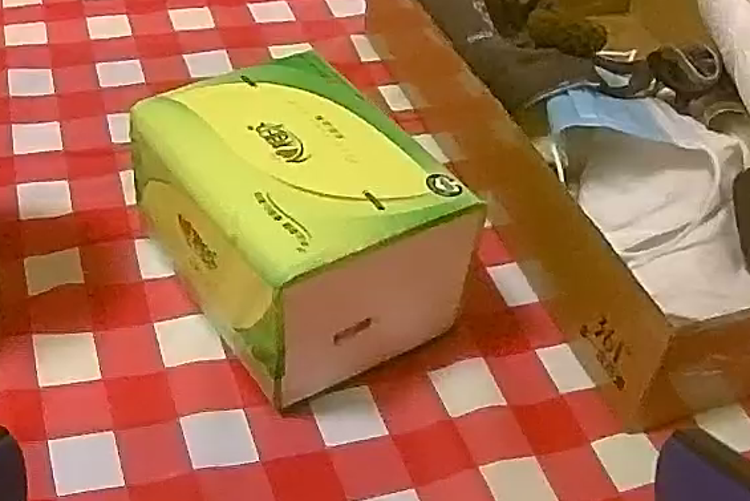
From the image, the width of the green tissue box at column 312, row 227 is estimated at 11.1 cm.
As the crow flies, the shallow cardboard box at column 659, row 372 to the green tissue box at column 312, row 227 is 15.2 cm.
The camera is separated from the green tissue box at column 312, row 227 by 36.5 cm.
